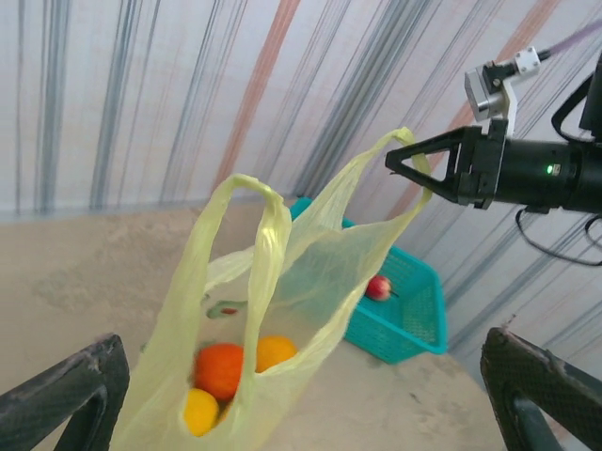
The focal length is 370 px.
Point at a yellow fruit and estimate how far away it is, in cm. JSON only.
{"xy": [201, 409], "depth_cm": 41.2}
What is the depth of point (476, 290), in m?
0.79
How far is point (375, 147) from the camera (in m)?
0.37
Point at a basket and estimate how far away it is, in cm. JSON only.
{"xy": [396, 329], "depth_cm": 59.3}
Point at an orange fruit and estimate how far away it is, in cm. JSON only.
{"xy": [218, 368], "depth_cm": 45.2}
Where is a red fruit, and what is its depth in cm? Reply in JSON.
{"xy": [379, 286], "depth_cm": 77.7}
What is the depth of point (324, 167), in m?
1.03
